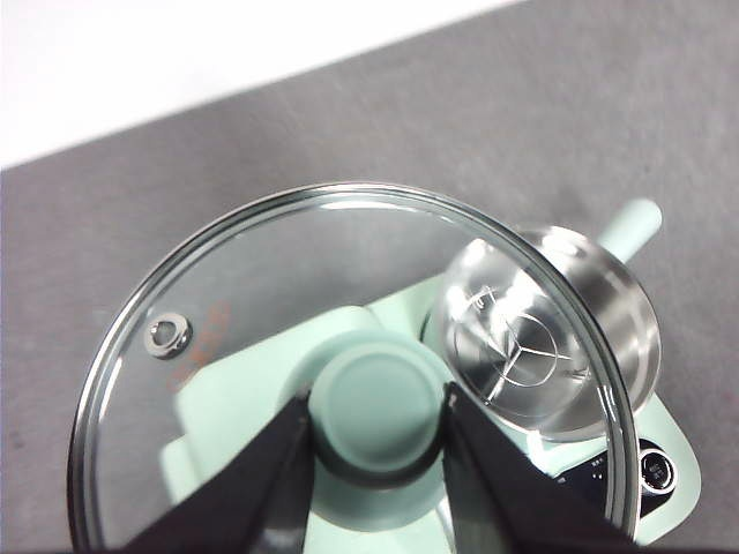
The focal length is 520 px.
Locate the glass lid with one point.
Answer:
(231, 300)

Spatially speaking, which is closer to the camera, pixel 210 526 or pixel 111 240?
pixel 210 526

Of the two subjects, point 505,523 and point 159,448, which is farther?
point 159,448

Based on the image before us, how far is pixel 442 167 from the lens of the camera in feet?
1.92

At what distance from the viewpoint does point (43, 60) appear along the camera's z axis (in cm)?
46.2

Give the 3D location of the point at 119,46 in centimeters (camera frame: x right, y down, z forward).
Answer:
(-23.8, -21.3, 48.6)

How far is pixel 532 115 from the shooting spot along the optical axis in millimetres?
622

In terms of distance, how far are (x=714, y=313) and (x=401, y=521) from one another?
0.54m

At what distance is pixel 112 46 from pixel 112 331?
0.44 metres

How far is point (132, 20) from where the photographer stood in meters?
0.47

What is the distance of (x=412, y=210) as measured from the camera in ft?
0.59

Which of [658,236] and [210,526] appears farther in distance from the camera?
[658,236]

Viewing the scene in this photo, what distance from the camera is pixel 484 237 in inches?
7.05

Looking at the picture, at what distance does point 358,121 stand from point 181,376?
475mm

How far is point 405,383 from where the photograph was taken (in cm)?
10.6

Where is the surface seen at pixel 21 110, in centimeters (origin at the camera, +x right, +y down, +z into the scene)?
(-33.7, -15.8, 49.5)

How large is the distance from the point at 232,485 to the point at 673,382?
52.3cm

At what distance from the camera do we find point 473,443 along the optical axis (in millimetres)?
90
